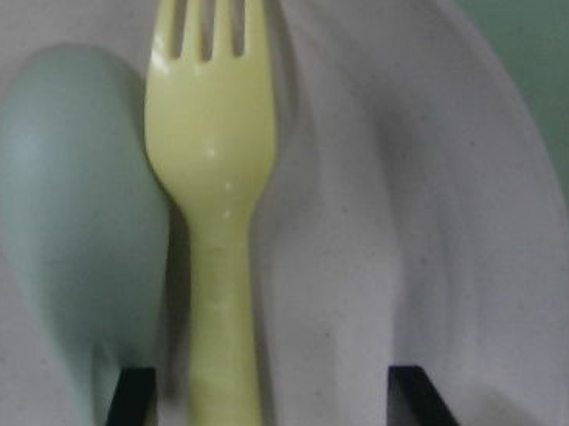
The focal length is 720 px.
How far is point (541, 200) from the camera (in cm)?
14.3
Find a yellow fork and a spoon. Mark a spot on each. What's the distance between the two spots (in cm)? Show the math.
Yellow fork: pixel (208, 104), depth ≈ 13.8 cm
Spoon: pixel (81, 205), depth ≈ 14.5 cm
Gap across the image ≈ 3.2 cm
Depth gap = 14.5 - 13.8 = 0.7 cm
Distance = √(gap across the image² + depth gap²) = √(3.2² + 0.7²) = 3.3 cm
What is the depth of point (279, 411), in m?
0.167
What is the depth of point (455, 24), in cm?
13.4
